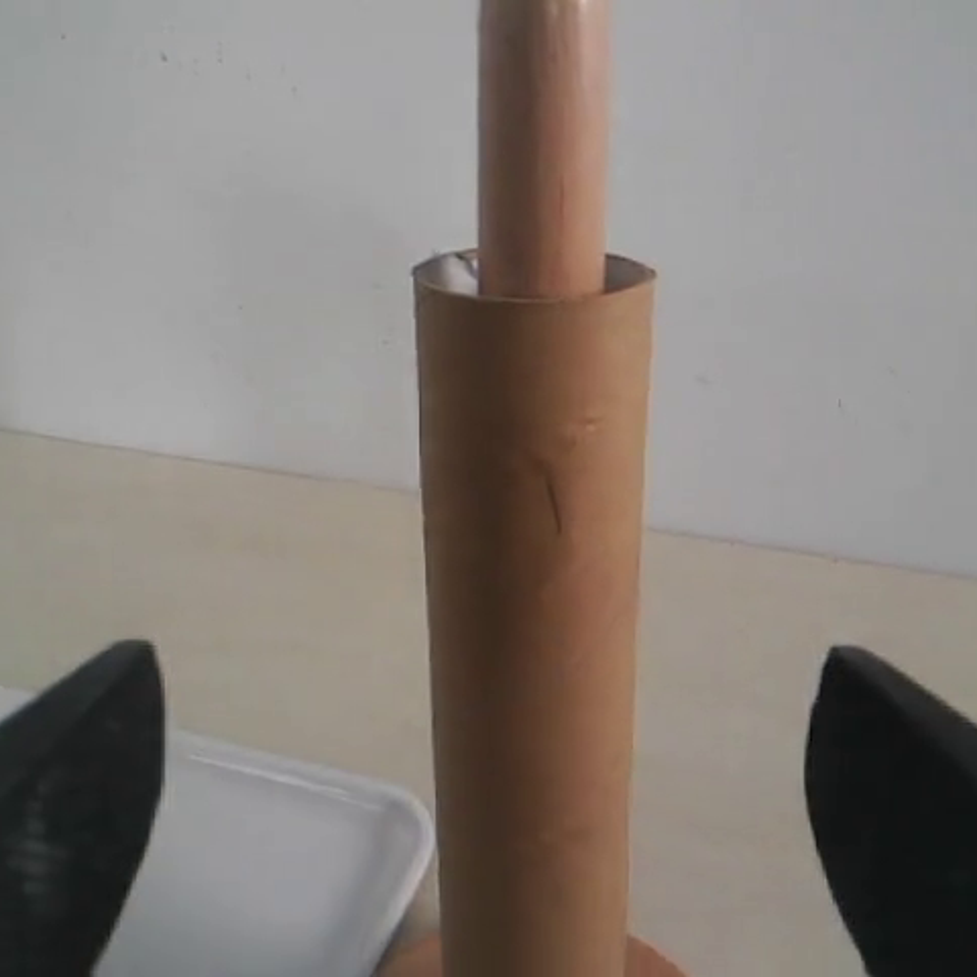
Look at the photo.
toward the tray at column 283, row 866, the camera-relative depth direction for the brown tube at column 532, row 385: farther
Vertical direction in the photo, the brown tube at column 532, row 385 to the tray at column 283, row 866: down.
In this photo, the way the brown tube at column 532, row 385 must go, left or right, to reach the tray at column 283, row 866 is left.
